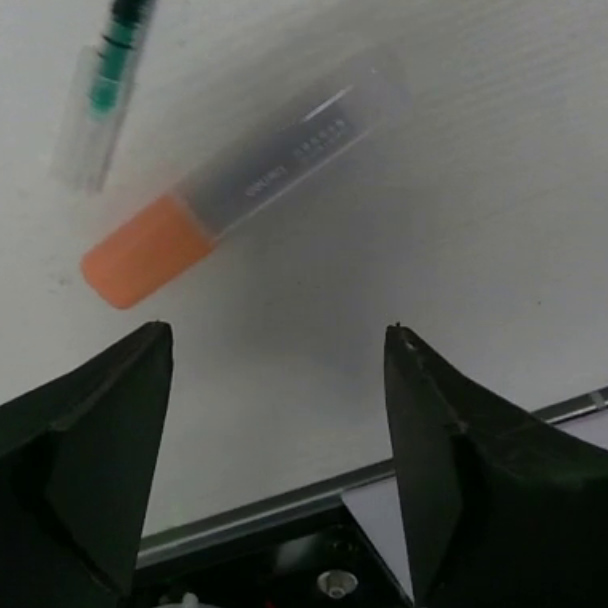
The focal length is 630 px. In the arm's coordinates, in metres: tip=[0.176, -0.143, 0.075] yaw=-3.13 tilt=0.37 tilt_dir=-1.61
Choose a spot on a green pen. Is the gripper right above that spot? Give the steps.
Green pen: at (103, 87)
Where the gripper would land: (279, 216)
Offset right in the picture ≈ -0.051 m
Offset up in the picture ≈ 0.045 m
Picture right, in the arm's axes = (cos(yaw), sin(yaw)) = (cos(-3.13), sin(-3.13)) = (-1.000, -0.012)
Picture up, in the arm's axes = (-sin(yaw), cos(yaw)) = (0.012, -1.000)
Move = offset right · picture right + offset up · picture up = -0.051 · (-1.000, -0.012) + 0.045 · (0.012, -1.000) = (0.052, -0.044) m
Target = tip + move = (0.176, -0.143) + (0.052, -0.044) = (0.228, -0.187) m
Length of the move = √(0.052² + (-0.044)²) = 0.068 m
Lined up (within 0.02 m)? 0.068 ≥ 0.02, so no
